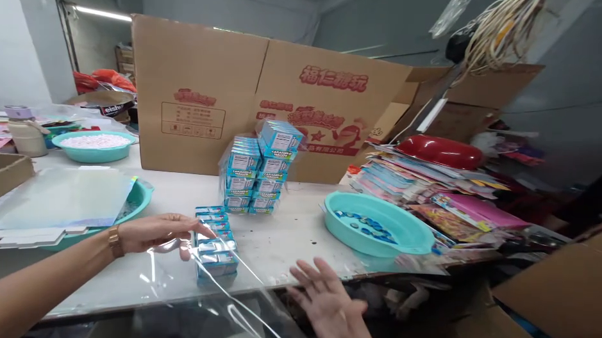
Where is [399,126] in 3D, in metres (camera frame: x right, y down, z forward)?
(0.554, -0.341, 1.390)

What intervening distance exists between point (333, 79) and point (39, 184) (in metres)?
1.004

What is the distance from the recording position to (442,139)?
0.961 meters

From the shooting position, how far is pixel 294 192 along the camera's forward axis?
3.124ft

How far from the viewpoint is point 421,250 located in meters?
0.628

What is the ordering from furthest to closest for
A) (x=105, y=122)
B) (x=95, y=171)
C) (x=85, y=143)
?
(x=105, y=122) > (x=85, y=143) > (x=95, y=171)

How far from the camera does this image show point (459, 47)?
97.4 centimetres

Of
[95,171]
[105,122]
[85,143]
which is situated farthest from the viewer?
[105,122]

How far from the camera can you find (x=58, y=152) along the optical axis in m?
0.653

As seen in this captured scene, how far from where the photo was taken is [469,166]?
96.8cm

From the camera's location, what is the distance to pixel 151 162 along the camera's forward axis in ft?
2.356

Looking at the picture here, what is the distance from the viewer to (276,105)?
75.9 centimetres

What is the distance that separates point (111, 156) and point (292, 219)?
85.9cm

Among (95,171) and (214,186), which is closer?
(95,171)

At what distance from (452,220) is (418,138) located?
42.1 centimetres

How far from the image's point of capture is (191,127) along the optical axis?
0.700m

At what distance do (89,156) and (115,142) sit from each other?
173 millimetres

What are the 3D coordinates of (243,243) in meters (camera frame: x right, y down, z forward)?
(-0.164, 0.283, 0.558)

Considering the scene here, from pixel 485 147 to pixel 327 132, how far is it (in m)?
2.453

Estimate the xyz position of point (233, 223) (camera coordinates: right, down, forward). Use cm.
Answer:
(-22.0, 24.0, 63.8)

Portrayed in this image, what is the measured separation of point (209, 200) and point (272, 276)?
15.66 inches

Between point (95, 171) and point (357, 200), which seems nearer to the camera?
point (95, 171)

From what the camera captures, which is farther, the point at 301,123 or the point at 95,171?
the point at 301,123
